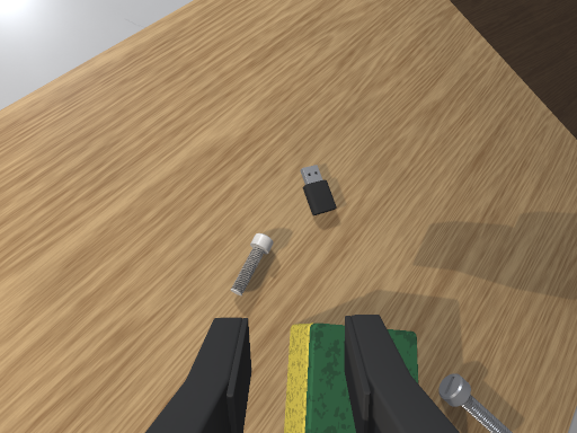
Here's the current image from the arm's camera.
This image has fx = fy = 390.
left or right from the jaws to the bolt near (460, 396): Right
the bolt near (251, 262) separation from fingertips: 10cm
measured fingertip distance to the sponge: 8cm
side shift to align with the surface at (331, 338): Right 2cm
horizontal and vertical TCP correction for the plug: Right 2cm; up 2cm
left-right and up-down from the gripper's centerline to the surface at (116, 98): Left 11cm; up 8cm
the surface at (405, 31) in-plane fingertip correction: Right 10cm; up 13cm
